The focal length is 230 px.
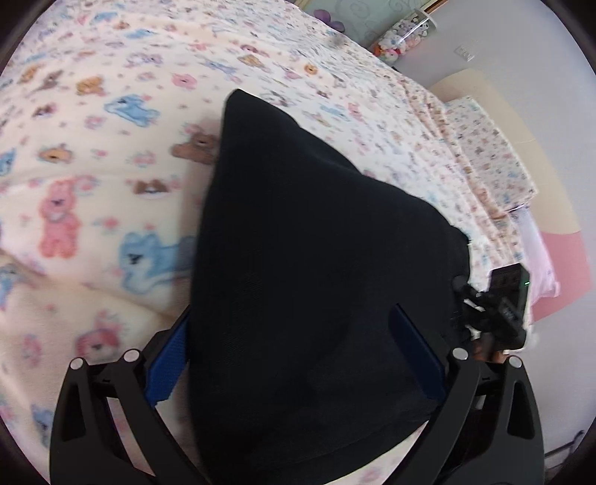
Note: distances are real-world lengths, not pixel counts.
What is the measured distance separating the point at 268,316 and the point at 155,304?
5.9cm

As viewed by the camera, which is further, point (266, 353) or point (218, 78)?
point (218, 78)

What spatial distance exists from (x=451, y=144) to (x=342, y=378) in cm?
104.1

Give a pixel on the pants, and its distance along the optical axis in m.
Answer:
(306, 261), 0.119 m

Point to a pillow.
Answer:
(488, 149)

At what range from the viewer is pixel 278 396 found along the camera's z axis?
99 mm

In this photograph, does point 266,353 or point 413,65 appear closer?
point 266,353

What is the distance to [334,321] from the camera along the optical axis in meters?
0.120

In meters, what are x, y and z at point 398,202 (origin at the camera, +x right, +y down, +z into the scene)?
(0.082, -0.034, 0.170)

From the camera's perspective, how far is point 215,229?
10.4 centimetres

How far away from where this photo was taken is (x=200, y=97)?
166mm

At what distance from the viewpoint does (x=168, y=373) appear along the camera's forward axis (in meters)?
0.068

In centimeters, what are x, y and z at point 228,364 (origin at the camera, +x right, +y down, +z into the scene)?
(-3.1, 5.5, 9.2)

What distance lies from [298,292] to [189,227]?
2.82 inches

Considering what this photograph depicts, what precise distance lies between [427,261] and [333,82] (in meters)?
0.338

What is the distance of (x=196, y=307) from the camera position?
94 mm

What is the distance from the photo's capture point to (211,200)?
10.9 cm

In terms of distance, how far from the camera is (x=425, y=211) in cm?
19.5

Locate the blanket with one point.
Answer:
[93, 187]

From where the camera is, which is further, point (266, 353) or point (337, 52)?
point (337, 52)
